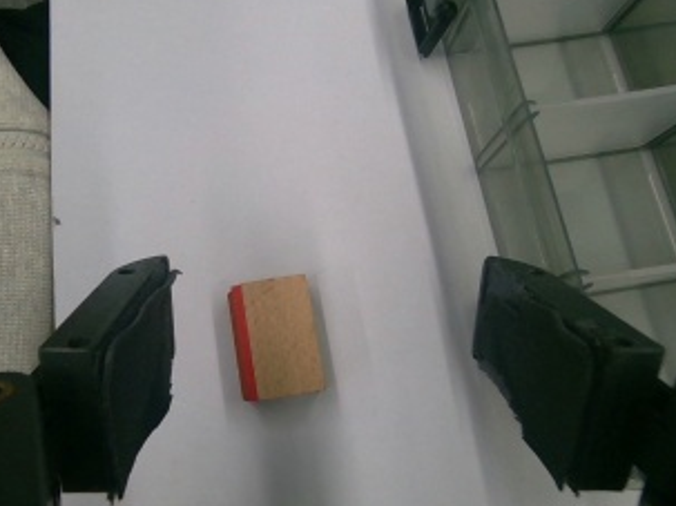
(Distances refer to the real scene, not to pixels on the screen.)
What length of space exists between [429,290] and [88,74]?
5.84 inches

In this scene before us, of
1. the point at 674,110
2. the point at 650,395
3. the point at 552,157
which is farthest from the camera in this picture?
the point at 552,157

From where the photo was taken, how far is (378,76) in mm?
185

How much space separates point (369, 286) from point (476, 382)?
46 millimetres

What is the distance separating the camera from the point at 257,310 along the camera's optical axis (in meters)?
0.144

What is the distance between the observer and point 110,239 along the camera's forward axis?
0.523 feet

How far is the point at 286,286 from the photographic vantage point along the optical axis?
147mm

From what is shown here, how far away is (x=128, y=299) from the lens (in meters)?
0.075

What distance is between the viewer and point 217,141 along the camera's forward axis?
0.172m

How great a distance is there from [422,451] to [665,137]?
0.133 meters

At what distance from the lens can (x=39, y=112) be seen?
0.618 ft

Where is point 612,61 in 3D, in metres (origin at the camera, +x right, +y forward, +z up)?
(0.102, 0.194, 0.072)

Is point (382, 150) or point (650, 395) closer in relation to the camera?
point (650, 395)

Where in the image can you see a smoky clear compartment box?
[592,123]

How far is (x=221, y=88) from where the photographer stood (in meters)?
0.178

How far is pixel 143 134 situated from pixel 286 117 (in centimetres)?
5.2

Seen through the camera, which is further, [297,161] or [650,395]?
[297,161]

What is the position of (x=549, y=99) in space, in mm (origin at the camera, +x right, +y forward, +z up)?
(78, 189, 57)
